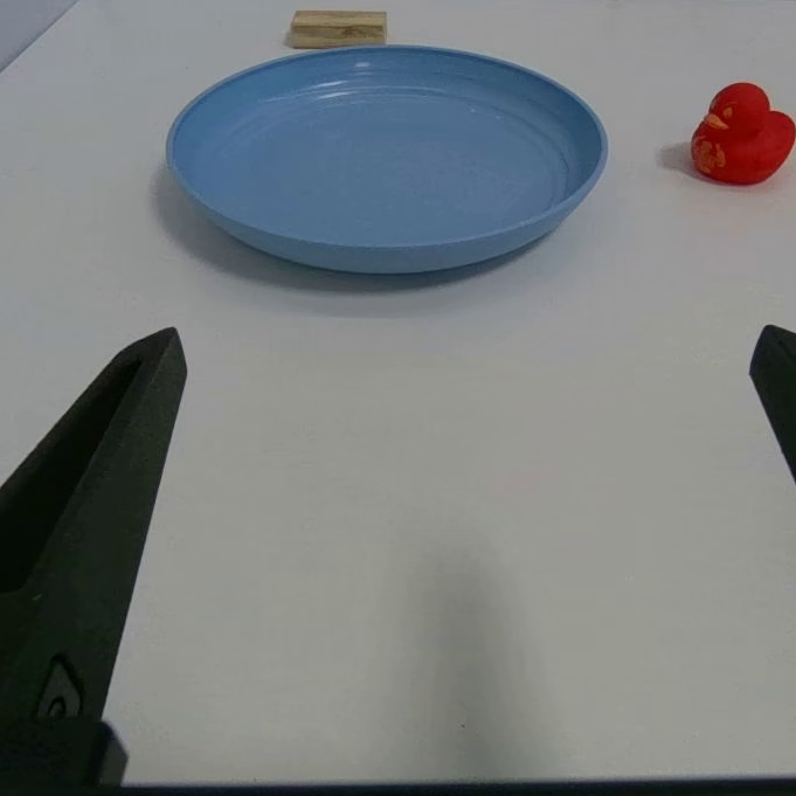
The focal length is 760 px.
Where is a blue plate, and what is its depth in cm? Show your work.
Pixel: (381, 157)
Endpoints: (167, 159), (604, 159)
Apparent size = 604 - 167 = 437 px
True size ~ 19.3 cm
Distance from the camera = focal length * true size / apparent size = 760 * 19.3 / 437 = 33.6 cm
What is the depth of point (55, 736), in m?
0.058
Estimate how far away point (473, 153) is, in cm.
37.3
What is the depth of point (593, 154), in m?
0.341
